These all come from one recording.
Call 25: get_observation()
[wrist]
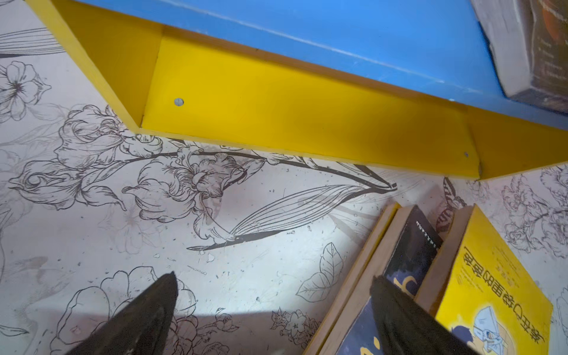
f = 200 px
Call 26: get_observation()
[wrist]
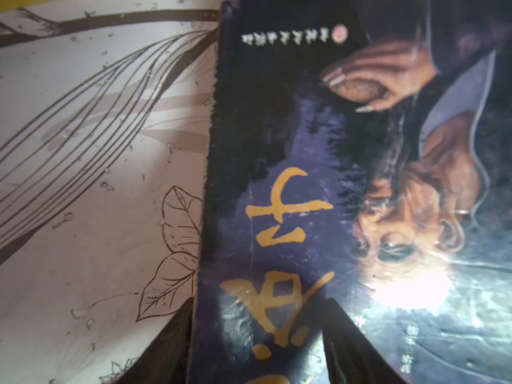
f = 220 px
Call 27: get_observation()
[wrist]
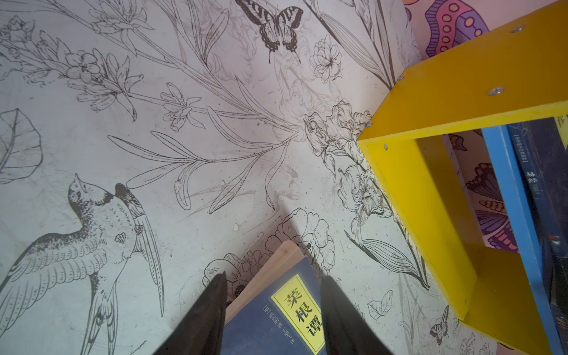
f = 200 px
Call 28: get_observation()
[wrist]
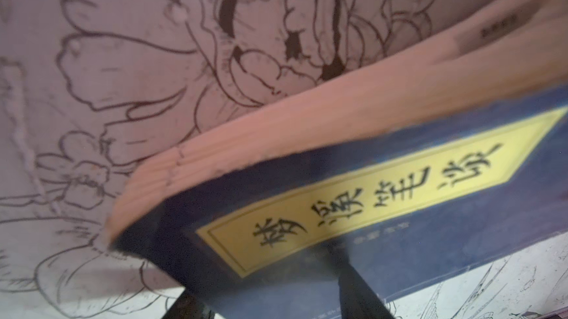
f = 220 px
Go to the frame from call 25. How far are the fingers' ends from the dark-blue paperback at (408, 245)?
Around 0.19 m, I'd say.
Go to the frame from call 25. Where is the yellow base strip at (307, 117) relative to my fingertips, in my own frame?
Head 0.05 m right, 0.03 m up and 0.20 m forward.
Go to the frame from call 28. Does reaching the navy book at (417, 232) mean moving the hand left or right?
Confirmed: right.
